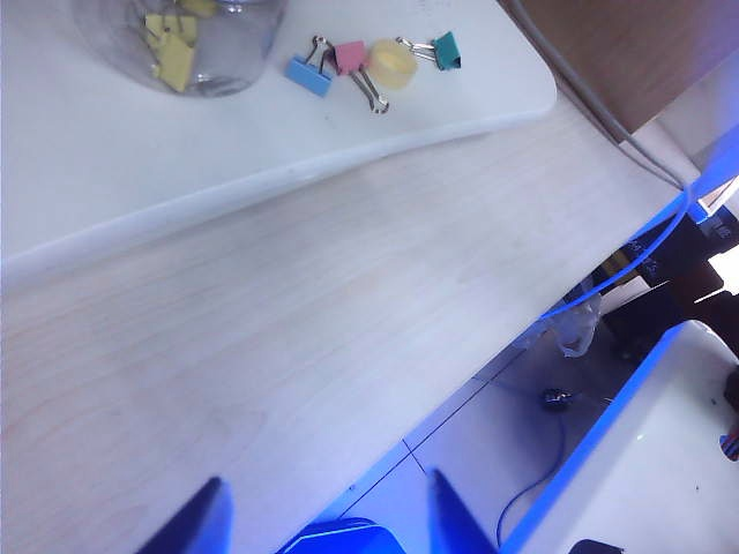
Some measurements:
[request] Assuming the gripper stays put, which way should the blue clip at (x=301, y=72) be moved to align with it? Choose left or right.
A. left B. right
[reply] B
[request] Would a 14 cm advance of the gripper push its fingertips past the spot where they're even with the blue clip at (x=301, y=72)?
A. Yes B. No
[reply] B
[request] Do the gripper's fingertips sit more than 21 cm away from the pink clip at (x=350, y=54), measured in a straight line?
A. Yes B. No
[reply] A
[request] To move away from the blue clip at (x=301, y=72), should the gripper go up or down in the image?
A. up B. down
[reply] B
